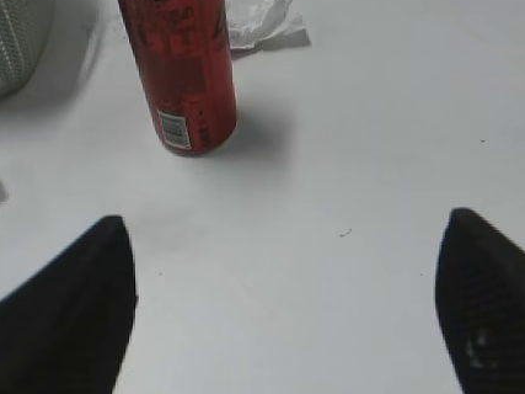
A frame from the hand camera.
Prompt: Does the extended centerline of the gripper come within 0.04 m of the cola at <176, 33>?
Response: Nope.

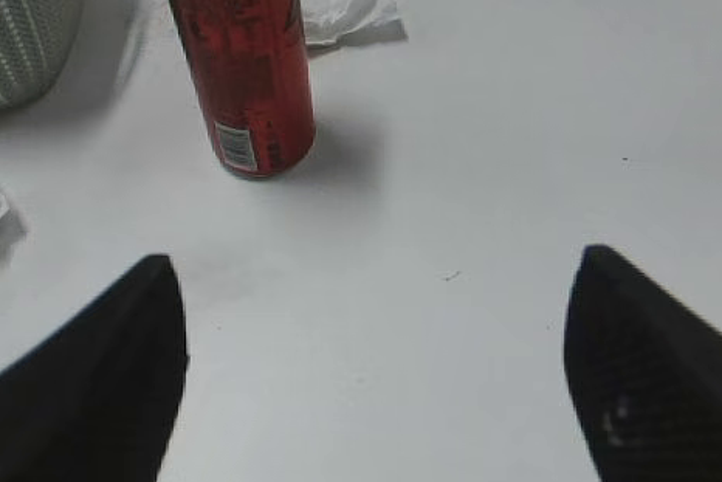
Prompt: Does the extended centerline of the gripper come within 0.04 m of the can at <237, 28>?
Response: Nope.

